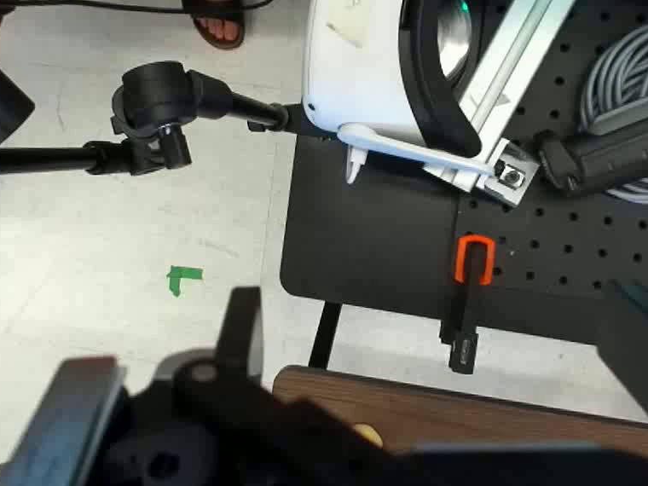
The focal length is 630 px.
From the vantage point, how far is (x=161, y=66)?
34.2 centimetres

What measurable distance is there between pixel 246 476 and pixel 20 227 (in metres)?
1.640

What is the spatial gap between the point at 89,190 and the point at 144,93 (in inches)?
50.19

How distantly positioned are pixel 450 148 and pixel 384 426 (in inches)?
12.30

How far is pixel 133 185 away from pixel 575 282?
1.200 metres

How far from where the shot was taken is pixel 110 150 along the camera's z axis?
54.9 cm

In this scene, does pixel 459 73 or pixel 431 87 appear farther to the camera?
pixel 459 73

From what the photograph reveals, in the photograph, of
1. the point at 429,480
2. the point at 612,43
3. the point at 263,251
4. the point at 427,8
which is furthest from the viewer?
the point at 263,251

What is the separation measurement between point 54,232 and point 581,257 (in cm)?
135.6

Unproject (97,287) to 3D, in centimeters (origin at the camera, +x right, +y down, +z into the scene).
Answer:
(-55.4, 11.0, 154.0)

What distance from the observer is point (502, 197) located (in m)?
0.508

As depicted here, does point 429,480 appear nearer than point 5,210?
Yes

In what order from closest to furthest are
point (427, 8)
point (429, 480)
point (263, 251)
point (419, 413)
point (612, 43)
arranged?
point (429, 480)
point (427, 8)
point (612, 43)
point (419, 413)
point (263, 251)

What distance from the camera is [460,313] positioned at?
525mm

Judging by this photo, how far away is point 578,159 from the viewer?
46.7 centimetres

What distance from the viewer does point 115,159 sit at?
1.802 feet

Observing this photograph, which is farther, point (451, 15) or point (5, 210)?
point (5, 210)

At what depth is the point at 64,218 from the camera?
1.541 meters

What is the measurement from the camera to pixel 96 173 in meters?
0.544

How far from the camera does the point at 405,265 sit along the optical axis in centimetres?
55.1

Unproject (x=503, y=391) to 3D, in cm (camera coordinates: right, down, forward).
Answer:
(38.5, 31.9, 133.8)

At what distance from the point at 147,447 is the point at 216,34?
1.421 m

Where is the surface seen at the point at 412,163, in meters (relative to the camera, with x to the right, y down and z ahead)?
(0.076, -0.068, 0.535)
